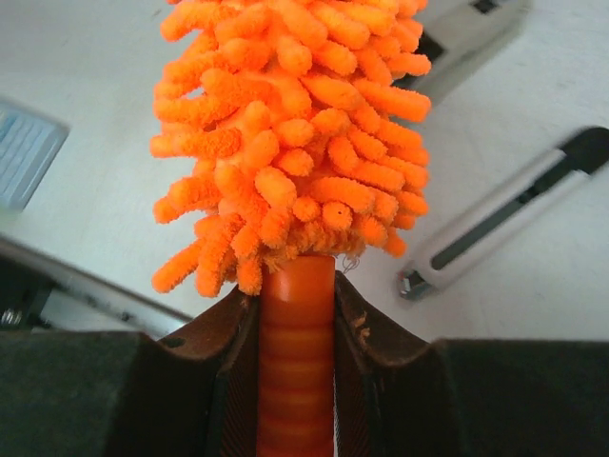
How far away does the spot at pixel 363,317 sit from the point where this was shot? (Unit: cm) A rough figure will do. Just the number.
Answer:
9
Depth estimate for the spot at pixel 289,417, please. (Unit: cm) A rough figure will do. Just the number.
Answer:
11
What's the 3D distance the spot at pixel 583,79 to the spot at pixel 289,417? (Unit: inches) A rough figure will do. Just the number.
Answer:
12
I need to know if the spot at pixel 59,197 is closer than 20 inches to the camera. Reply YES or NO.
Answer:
YES
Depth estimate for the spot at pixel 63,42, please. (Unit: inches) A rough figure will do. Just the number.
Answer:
14
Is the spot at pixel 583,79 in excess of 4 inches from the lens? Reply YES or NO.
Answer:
YES
